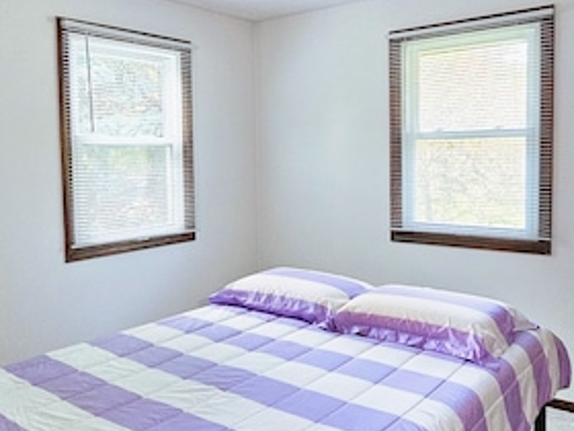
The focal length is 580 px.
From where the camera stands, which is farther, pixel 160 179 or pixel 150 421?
pixel 160 179

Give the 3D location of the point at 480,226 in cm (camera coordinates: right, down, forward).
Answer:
(115, 6, 346)

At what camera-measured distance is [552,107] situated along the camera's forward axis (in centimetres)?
311

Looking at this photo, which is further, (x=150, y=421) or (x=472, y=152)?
(x=472, y=152)

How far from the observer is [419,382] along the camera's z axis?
204 centimetres

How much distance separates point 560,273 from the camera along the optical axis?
3191mm

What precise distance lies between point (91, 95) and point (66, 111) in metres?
0.21

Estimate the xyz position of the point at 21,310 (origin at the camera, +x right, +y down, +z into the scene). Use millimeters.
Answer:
(-1395, 492, 3015)

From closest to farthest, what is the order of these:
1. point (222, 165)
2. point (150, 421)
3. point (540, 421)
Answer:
point (150, 421) → point (540, 421) → point (222, 165)

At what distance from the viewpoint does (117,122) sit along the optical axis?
11.3 feet

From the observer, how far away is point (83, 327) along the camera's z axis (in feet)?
10.8

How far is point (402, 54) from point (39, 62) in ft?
7.05

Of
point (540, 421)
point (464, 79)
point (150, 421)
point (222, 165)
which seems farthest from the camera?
point (222, 165)

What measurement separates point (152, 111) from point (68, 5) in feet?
2.66

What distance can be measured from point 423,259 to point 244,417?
7.05 feet

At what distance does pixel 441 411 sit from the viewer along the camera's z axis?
183 centimetres

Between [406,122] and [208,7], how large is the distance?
61.0 inches

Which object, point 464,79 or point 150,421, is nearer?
point 150,421

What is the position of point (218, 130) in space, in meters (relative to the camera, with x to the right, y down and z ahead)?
(-0.49, -0.61, 4.06)

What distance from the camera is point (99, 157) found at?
132 inches

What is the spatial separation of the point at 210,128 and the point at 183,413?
98.7 inches

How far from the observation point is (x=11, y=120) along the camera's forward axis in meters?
2.91

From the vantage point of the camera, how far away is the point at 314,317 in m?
2.74
